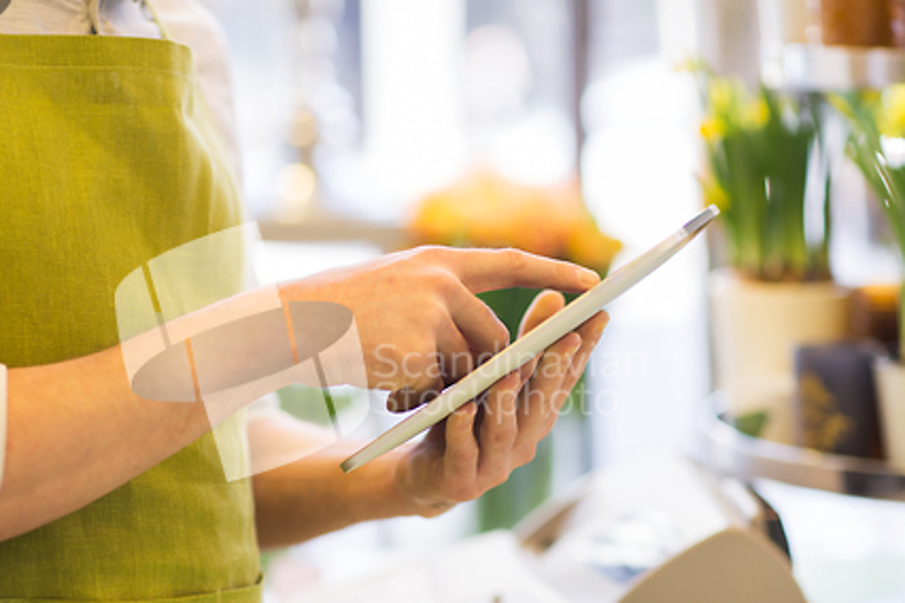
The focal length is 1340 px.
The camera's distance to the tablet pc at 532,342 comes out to 669 mm.
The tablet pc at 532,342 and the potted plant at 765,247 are 721 mm apart.
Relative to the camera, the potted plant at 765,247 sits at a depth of 1314 mm.
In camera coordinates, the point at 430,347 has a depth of 679 mm.
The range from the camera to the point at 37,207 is 744 mm.
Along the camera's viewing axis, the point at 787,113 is 1313 mm out.
